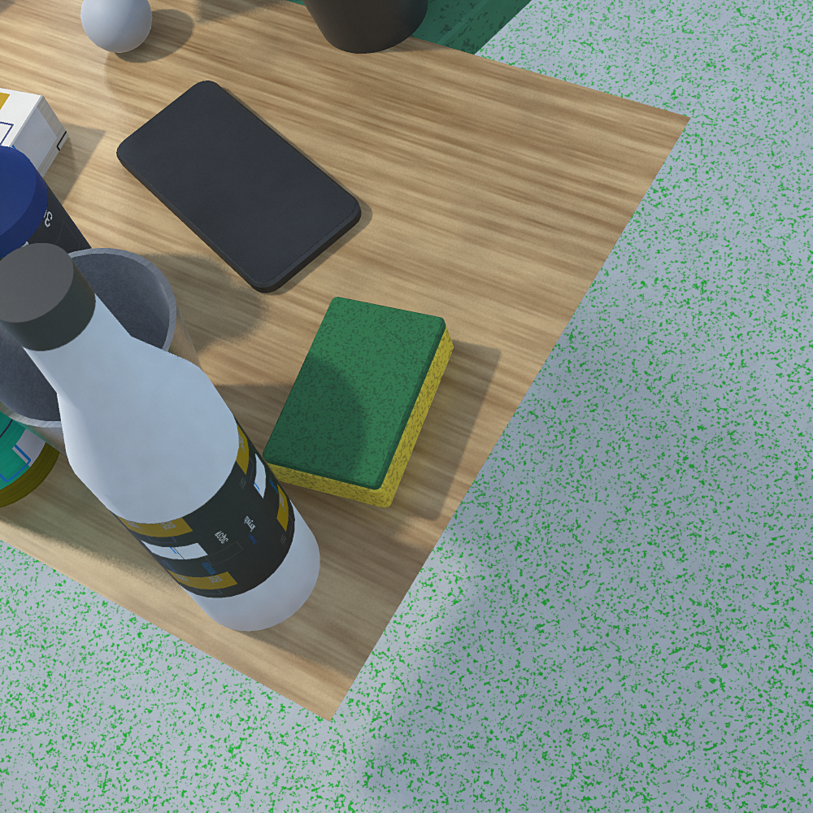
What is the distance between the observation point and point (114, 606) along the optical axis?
5.087 ft

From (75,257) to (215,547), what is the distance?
15.8cm

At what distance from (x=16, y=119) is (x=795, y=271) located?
3.434 feet

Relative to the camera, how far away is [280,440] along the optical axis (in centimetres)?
62.7

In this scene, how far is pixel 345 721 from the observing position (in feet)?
4.67

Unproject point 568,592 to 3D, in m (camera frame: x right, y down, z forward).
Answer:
(0.169, 0.194, 1.441)

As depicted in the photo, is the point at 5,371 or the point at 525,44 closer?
the point at 5,371

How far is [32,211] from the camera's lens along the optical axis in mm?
647

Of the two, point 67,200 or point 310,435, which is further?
point 67,200

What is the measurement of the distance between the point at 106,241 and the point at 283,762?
2.667 feet

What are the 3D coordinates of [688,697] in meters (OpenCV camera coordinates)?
(0.278, 0.287, 1.360)

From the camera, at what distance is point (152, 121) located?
770 mm

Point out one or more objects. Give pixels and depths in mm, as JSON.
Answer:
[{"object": "bottle", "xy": [160, 449], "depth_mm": 485}]

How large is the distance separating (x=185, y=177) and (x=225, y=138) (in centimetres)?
3.1

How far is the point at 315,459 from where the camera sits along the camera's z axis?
2.028 feet

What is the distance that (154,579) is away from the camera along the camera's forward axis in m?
0.64

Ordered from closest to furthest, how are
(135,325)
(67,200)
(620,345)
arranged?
(135,325) → (67,200) → (620,345)

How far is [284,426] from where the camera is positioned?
24.82 inches
